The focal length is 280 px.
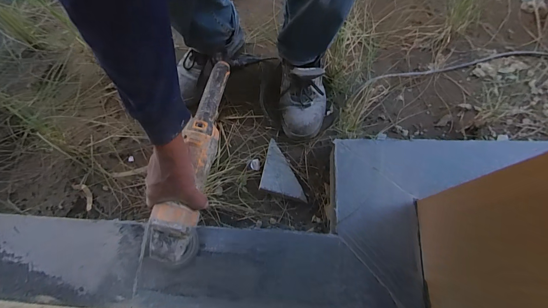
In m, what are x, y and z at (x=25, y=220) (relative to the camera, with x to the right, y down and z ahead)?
(-0.483, 0.130, 0.544)

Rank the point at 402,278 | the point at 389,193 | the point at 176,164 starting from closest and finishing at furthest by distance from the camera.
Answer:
the point at 176,164 → the point at 402,278 → the point at 389,193

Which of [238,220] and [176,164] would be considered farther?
[238,220]

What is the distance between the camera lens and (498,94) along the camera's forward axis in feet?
2.22

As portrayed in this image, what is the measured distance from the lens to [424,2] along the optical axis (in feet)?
2.67

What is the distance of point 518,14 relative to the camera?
0.77 meters

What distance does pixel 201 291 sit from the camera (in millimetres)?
489

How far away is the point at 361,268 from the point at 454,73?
578 millimetres

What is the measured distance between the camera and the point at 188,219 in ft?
1.47

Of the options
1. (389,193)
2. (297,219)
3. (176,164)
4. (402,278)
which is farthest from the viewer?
(297,219)

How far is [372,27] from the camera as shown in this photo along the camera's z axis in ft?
2.62

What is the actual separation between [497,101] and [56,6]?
122.5 cm

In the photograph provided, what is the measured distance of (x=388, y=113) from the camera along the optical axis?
693 mm

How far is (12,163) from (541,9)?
57.07 inches

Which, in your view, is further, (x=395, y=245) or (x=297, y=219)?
(x=297, y=219)

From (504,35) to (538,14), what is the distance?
0.12m

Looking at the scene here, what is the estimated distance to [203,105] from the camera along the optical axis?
1.605 ft

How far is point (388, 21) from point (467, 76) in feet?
0.85

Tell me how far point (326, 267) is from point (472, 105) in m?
0.55

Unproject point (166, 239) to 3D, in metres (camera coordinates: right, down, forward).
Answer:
(-0.172, 0.137, 0.448)

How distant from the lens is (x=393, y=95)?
0.73 metres

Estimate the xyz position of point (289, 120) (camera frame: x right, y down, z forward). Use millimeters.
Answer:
(37, -80, 665)

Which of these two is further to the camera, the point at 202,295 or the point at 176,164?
the point at 202,295
